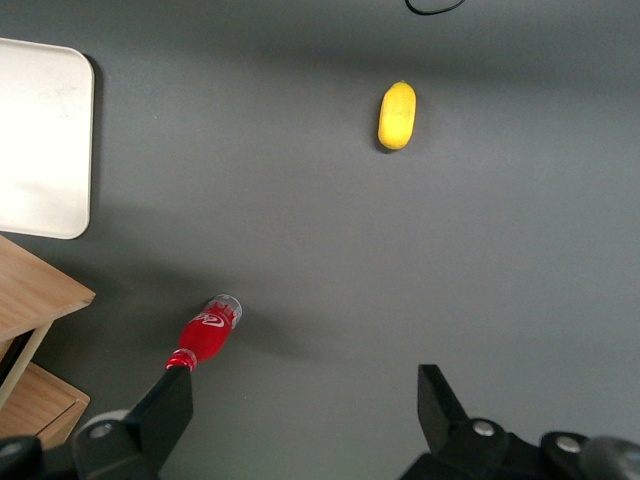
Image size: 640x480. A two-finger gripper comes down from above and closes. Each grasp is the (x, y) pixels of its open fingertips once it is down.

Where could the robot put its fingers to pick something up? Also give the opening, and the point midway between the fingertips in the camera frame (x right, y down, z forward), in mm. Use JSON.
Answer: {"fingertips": [[371, 116], [417, 118]], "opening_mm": 64, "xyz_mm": [96, -170, 531]}

